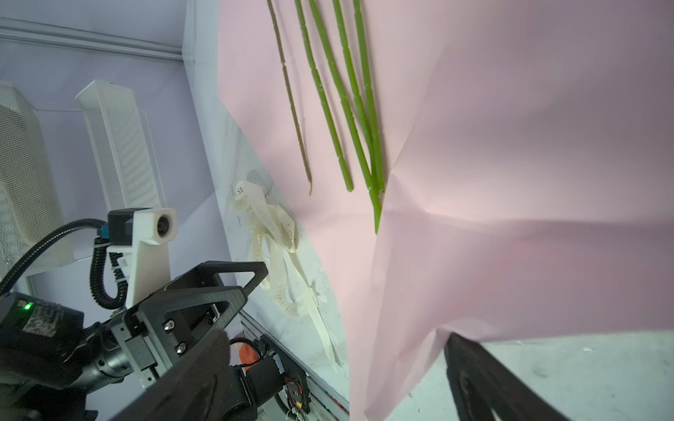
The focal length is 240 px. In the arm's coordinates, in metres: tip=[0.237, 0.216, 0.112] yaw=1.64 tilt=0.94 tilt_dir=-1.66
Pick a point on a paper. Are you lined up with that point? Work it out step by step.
Paper: pixel (546, 66)
Where the gripper would land if it went straight down: (454, 255)
Offset right in the image ≈ 0.023 m
Offset up in the image ≈ 0.098 m
Image right, in the arm's axes = (cos(yaw), sin(yaw)) = (cos(1.64), sin(1.64)) = (-0.069, 0.998)
Image up, in the arm's axes = (-sin(yaw), cos(yaw)) = (-0.998, -0.069)
Move = offset right × image right + offset up × image up = 0.023 × (-0.069, 0.998) + 0.098 × (-0.998, -0.069) = (-0.099, 0.016) m
New position = tip + move = (0.237, 0.216) + (-0.099, 0.016) = (0.138, 0.232) m
Distance to move = √((-0.099)² + 0.016²) = 0.100 m
Lined up (within 0.02 m)? 0.100 ≥ 0.02, so no
